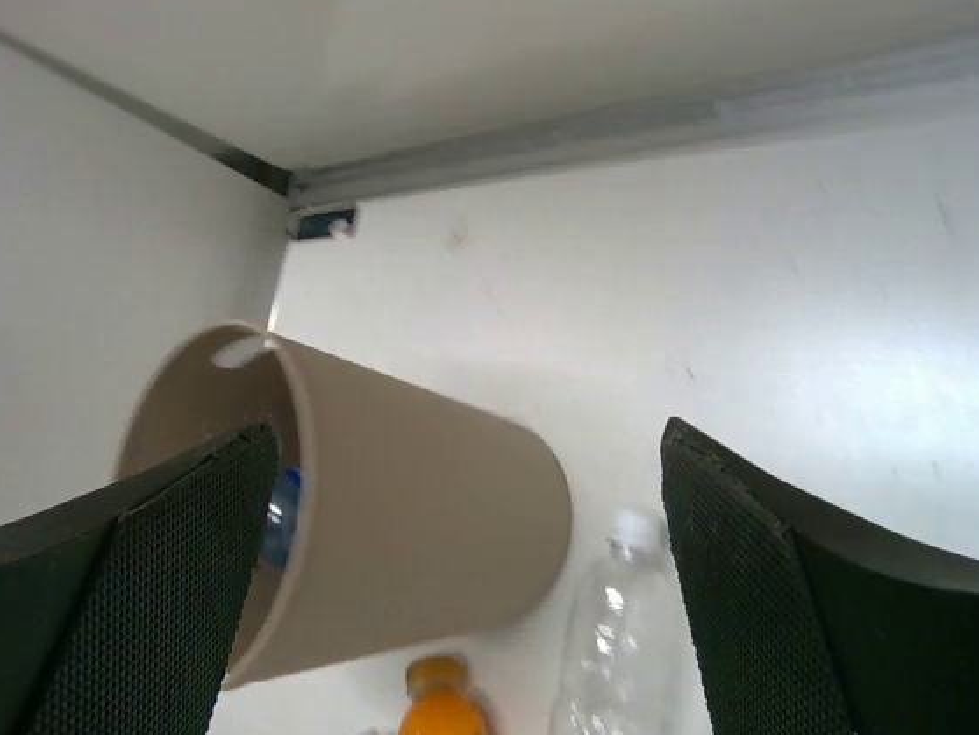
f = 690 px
Question: If a vertical line swept across the image from left to right, which would it hit last: the orange bottle near 444,732 or the labelled bottle near 614,714?
Answer: the labelled bottle

Question: If this shot were displayed mirrored, like a selfie preview, is the orange bottle near 444,732 on the left or right of the white cap near 639,530?
Answer: right

Question: If objects were handed over in order from the top of the image to the bottom, which of the orange bottle near 444,732 or the white cap near 639,530 would be handed over first?
Answer: the white cap

Question: If the image were mistakenly rotated a full 360 degrees, which side of centre would the white cap near 639,530 land on, right or left?
Answer: right

